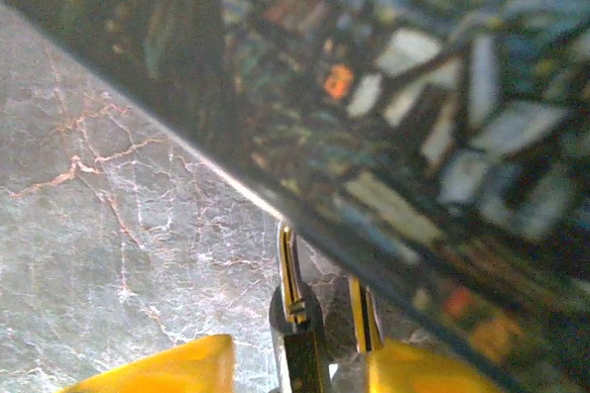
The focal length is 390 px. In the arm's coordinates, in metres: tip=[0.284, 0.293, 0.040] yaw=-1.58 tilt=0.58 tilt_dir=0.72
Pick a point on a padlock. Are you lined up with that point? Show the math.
Padlock: pixel (306, 380)
Going straight down, the gripper lands at: (300, 354)
Error right in the picture ≈ 0.006 m
Error up in the picture ≈ -0.001 m
Picture right, in the arm's axes = (cos(yaw), sin(yaw)) = (cos(-1.58), sin(-1.58)) = (-0.009, -1.000)
Picture up, in the arm's axes = (-sin(yaw), cos(yaw)) = (1.000, -0.009)
Move = error right × picture right + error up × picture up = 0.006 × (-0.009, -1.000) + (-0.001) × (1.000, -0.009) = (-0.001, -0.006) m
New position = tip + move = (0.284, 0.293) + (-0.001, -0.006) = (0.283, 0.287) m
Distance to move = √((-0.001)² + (-0.006)²) = 0.006 m
Lined up (within 0.02 m)? 0.006 < 0.02, so yes
